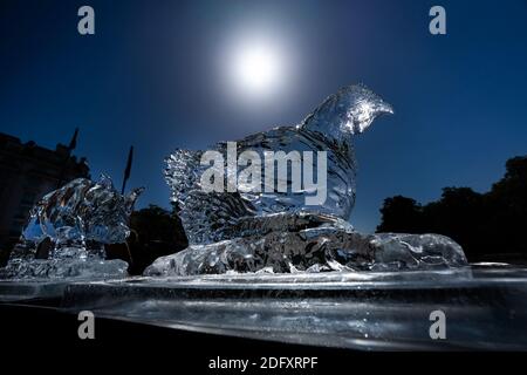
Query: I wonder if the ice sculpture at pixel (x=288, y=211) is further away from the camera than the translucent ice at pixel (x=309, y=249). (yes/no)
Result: yes
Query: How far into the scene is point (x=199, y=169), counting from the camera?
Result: Its depth is about 80.9 cm.
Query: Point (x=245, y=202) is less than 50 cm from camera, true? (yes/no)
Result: no
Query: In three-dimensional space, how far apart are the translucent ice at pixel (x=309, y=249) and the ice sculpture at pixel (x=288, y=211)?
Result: I get 16.0 cm.
